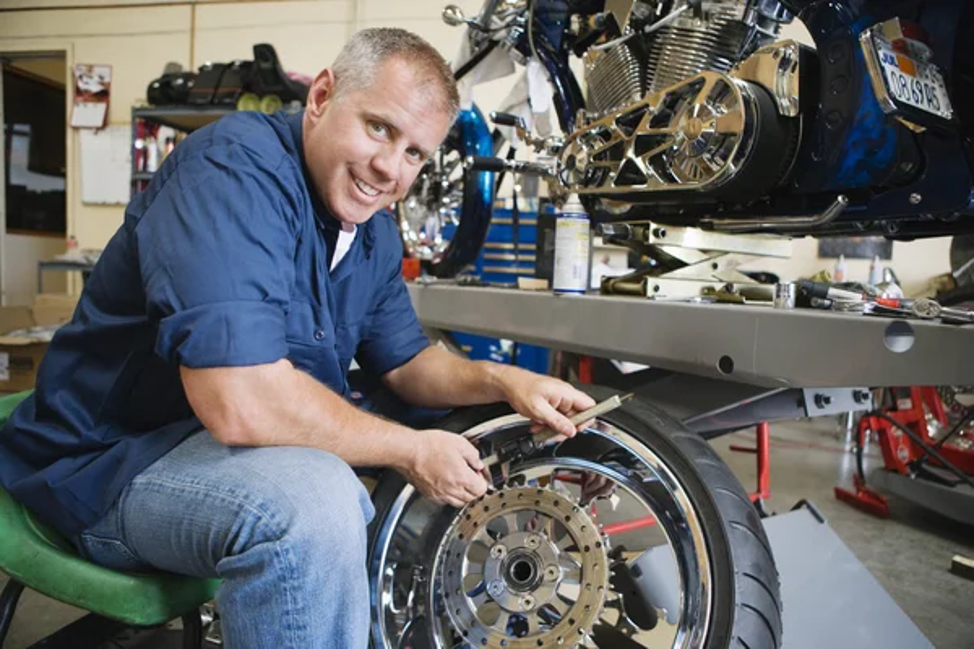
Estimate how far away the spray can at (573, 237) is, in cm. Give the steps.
Edge pixels: (574, 192), (569, 293)
Physical span: about 22.7 cm
Apparent span = sqrt((574 - 569)^2 + (293 - 192)^2) = 101 px
Focal length: about 690 px
Distance = focal length * physical span / apparent span = 690 * 22.7 / 101 = 155.1 cm
